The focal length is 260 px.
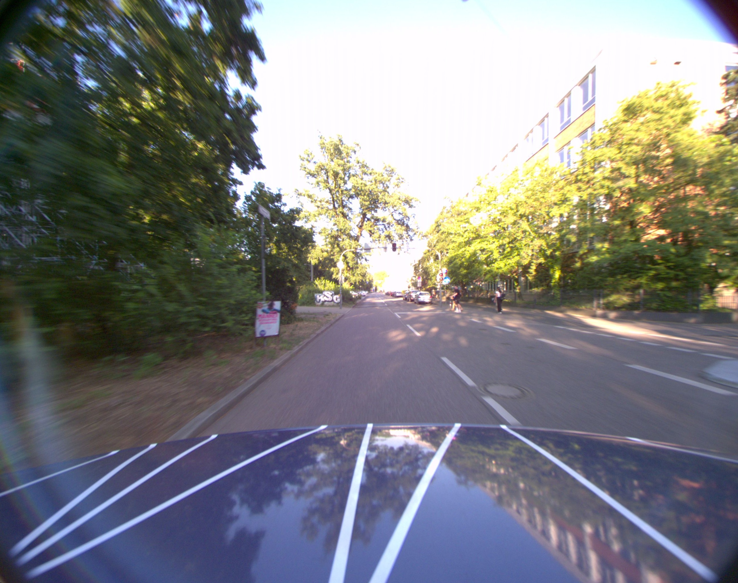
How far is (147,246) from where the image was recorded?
439cm

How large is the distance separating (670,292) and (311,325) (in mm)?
16082

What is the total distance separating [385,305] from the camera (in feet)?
92.0

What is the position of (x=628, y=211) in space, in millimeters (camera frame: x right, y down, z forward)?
(12707, -4074, 12751)

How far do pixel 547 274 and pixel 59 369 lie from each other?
21.6 m

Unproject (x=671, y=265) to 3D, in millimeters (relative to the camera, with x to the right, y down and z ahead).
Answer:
(12959, -1258, 11158)

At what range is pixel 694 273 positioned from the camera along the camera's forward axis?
1086 cm

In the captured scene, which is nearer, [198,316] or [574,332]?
[198,316]

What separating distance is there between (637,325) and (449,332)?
8.80 m

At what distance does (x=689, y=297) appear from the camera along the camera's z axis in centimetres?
1133

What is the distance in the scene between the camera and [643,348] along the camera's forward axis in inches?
284

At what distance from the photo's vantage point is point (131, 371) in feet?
15.2

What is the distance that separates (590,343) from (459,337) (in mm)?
3799

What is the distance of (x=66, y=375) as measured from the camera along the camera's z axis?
4196 mm

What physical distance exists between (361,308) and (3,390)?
22124mm

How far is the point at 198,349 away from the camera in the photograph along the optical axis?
6.49 meters

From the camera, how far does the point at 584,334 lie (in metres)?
9.63

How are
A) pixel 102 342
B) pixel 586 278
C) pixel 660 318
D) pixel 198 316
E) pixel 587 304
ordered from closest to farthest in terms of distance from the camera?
pixel 198 316 < pixel 102 342 < pixel 660 318 < pixel 586 278 < pixel 587 304

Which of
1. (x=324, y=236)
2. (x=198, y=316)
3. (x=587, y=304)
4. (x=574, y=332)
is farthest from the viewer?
(x=324, y=236)

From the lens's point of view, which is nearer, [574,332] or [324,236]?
[574,332]

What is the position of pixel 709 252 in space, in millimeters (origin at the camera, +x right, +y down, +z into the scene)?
(15381, -1889, 11739)

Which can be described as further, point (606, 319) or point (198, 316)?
point (606, 319)

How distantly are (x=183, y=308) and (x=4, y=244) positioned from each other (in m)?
2.21
